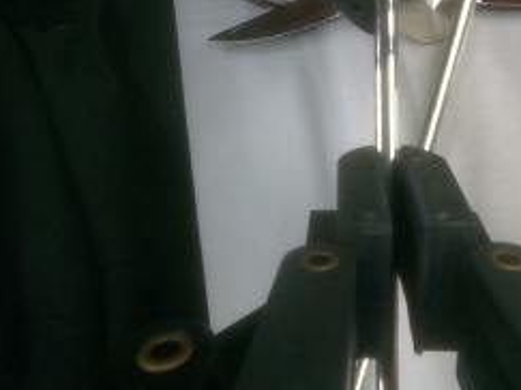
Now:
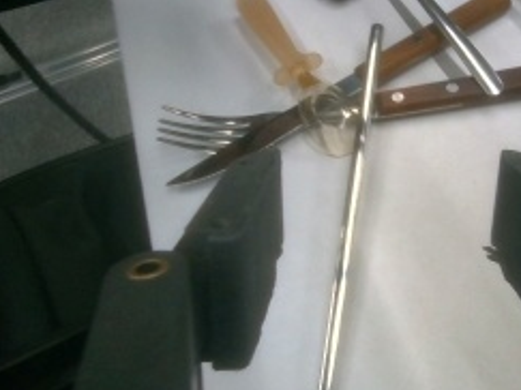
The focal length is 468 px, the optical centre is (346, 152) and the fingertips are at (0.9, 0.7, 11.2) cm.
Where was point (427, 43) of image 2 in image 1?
out of view
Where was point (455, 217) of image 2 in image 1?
out of view
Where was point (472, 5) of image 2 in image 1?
out of view
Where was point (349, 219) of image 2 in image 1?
[430, 126]
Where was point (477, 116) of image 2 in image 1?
out of view
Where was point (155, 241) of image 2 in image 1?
[191, 107]
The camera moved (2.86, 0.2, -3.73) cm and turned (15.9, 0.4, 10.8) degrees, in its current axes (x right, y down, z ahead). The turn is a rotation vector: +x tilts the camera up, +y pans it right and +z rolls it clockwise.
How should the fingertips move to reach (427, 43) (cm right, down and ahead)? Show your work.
Same point in image 1: out of view, so can't triangulate
Depth ≈ 24.4 cm
Right of the camera = (x - centre x) · depth / focal length = (427 - 346) · 24.4 / 468 = 4.2 cm
Down from the camera = (y - centre y) · depth / focal length = (43 - 152) · 24.4 / 468 = -5.7 cm
From the fingertips = (right, down, depth) - fingertips = (4.2, -5.7, 24.4) - (0.9, 0.7, 11.2) = (3.3, -6.4, 13.2) cm
Between the fingers? no
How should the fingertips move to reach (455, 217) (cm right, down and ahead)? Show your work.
Same point in image 1: out of view, so can't triangulate
Depth ≈ 19.9 cm
Right of the camera = (x - centre x) · depth / focal length = (455 - 346) · 19.9 / 468 = 4.6 cm
Down from the camera = (y - centre y) · depth / focal length = (217 - 152) · 19.9 / 468 = 2.8 cm
From the fingertips = (right, down, depth) - fingertips = (4.6, 2.8, 19.9) - (0.9, 0.7, 11.2) = (3.7, 2.1, 8.7) cm
Between the fingers? no
